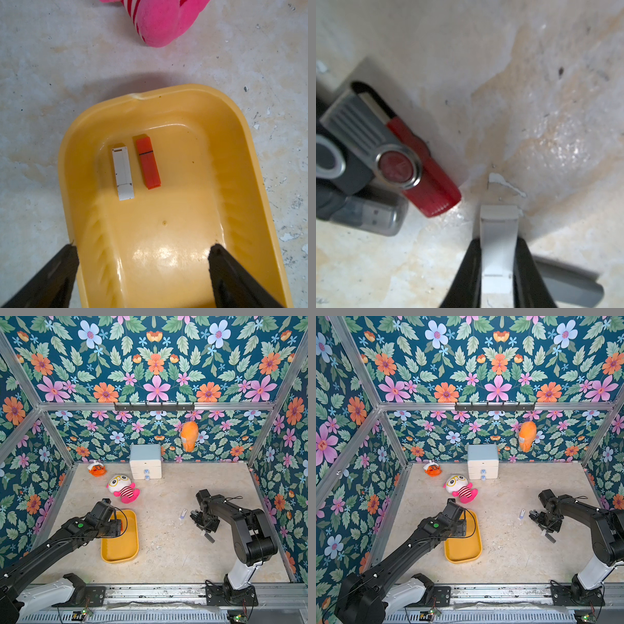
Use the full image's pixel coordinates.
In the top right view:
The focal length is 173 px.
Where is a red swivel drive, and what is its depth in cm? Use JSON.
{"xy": [409, 157], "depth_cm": 6.4}
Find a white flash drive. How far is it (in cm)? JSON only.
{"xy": [498, 226], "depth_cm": 7.9}
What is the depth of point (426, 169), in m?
0.067
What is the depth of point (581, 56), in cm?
6.0
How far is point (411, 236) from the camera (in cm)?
9.4
